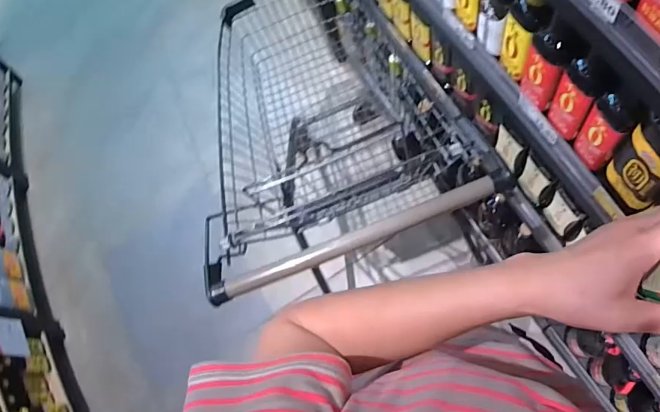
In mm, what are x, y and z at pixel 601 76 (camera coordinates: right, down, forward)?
(315, -154, 458)

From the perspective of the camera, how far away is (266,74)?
124.6cm

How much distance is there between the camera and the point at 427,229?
4.728 ft

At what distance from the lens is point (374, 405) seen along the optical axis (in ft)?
0.882

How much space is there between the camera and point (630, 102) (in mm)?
428

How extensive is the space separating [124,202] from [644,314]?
76.80 inches

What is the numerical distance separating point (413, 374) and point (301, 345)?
0.086 meters

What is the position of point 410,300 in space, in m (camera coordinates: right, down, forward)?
(0.057, 0.069, 0.325)

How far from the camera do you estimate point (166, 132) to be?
72.30 inches

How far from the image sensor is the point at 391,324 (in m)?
0.327

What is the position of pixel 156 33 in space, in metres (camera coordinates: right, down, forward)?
(-0.917, -0.808, 2.070)

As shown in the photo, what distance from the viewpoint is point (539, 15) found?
0.528 m

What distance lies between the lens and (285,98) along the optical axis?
1.231m

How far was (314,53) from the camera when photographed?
123.2 cm
